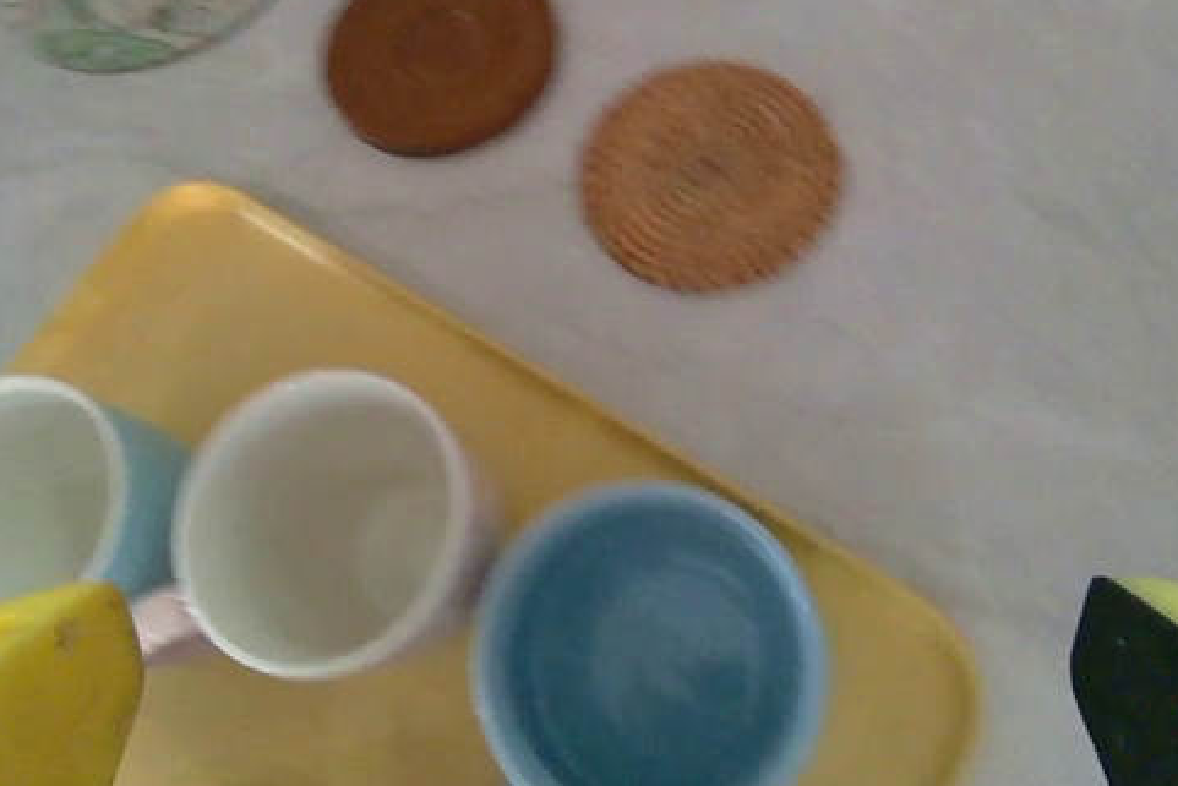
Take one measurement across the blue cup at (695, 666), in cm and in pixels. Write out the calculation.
Physical size ~ 9.2 cm
Endpoints: (471, 666), (829, 666)
Size in pixels = 829 - 471 = 358 px
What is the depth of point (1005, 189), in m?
0.379
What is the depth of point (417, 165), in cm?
42.1
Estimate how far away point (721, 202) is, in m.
0.389
